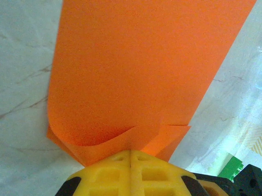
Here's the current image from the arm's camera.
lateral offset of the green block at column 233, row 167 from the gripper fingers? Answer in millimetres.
About 220 mm to the right.

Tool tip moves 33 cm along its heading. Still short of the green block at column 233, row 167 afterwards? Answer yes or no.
No.

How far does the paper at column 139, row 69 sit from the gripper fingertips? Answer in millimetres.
The fingertips are 53 mm from the paper at column 139, row 69.

